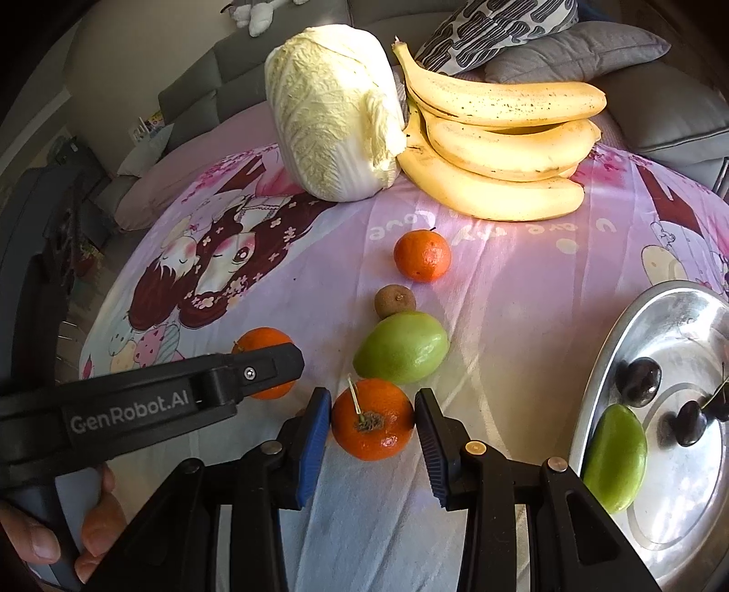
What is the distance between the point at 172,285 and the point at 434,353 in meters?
0.334

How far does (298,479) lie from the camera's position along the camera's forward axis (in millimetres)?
69

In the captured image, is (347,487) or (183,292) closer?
(347,487)

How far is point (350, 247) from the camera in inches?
8.73

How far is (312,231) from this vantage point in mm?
250

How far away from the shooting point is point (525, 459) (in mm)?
118

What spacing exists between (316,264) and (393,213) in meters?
0.078

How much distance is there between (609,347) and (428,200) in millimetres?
184

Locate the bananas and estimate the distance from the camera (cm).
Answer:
[497,150], 16.1 cm

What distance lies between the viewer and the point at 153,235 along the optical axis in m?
0.385

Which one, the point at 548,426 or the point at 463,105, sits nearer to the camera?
the point at 548,426

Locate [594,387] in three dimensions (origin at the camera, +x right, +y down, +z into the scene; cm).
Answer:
(10.6, 3.1, 9.8)

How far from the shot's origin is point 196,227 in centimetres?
32.4

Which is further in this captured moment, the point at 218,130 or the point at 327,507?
the point at 218,130

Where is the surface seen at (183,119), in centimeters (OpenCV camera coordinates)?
(-108.8, -117.9, 104.0)

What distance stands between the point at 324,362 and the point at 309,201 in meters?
0.188

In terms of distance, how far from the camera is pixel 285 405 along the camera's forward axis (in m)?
0.173

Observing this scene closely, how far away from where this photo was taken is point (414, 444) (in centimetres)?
14.1

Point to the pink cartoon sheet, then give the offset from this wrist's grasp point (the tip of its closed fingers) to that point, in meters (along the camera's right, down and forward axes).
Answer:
(319, 282), offset (-0.040, -0.067, 0.085)
